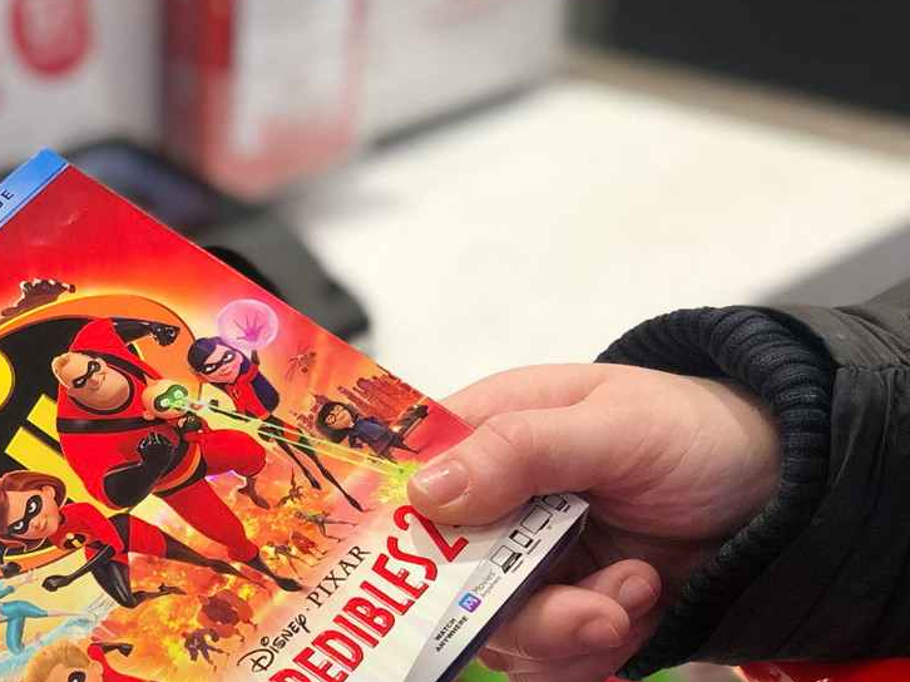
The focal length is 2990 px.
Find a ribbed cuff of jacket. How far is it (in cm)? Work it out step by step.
Location: (802, 451)
Opposite edges: (690, 658), (757, 312)
Apparent size = √((757 - 690)² + (658 - 312)²) = 352 px
True size ≈ 9.8 cm
Distance from the camera = focal length · true size / apparent size = 2990 · 9.8 / 352 = 83.2 cm
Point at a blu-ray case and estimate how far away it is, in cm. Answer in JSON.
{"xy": [123, 527], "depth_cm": 79.2}
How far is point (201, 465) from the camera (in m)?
0.800
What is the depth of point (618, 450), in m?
0.820
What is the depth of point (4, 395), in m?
0.804
